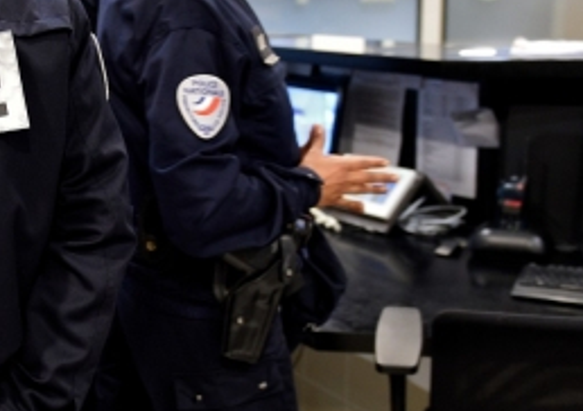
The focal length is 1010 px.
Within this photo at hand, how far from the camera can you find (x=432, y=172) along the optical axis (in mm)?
2352

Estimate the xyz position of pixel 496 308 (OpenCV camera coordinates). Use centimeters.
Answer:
(35, 18, 178)

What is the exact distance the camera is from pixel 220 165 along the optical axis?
1.39m

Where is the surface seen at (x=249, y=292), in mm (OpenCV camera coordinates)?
(-62, 128, 1472)

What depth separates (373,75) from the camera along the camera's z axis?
2.45m

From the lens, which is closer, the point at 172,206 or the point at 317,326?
the point at 172,206

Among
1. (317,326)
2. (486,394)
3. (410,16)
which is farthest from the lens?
(410,16)

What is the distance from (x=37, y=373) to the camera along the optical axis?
116 centimetres

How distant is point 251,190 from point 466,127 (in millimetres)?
927

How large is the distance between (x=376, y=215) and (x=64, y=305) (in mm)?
1124

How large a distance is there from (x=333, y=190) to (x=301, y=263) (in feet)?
0.45

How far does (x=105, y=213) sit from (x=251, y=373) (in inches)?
16.9

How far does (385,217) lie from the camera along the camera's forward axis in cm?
220

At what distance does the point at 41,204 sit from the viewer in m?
1.14

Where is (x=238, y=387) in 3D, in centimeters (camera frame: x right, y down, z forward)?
(-8, 27, 150)

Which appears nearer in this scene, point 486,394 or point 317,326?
point 486,394

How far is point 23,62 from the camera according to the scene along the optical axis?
109 cm

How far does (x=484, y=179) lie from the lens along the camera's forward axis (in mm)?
2276

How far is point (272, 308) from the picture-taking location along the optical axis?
4.90 feet

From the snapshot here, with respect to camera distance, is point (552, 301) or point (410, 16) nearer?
point (552, 301)

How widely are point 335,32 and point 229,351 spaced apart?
389cm

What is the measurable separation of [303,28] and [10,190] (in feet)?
14.0

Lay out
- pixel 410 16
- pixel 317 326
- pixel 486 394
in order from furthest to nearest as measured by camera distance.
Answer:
pixel 410 16, pixel 317 326, pixel 486 394
